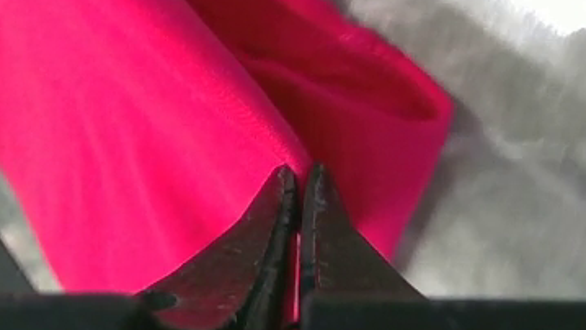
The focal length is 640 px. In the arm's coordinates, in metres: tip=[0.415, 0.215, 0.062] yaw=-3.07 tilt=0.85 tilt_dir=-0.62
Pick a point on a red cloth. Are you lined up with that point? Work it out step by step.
Red cloth: pixel (152, 85)
Going straight down, the gripper lands at: (393, 136)
Error right in the image ≈ -0.102 m
Error up in the image ≈ -0.007 m, after correcting for the viewing angle (in raw pixels, the point is above the landing spot)
Image right, in the arm's axes = (cos(yaw), sin(yaw)) = (cos(-3.07), sin(-3.07)) = (-0.997, -0.072)
Image up, in the arm's axes = (-sin(yaw), cos(yaw)) = (0.072, -0.997)
Move = error right × image right + error up × image up = -0.102 × (-0.997, -0.072) + (-0.007) × (0.072, -0.997) = (0.101, 0.014) m
Target = tip + move = (0.415, 0.215) + (0.101, 0.014) = (0.516, 0.229) m
Distance to move = √(0.101² + 0.014²) = 0.102 m
Lined up (within 0.02 m)? 0.102 ≥ 0.02, so no
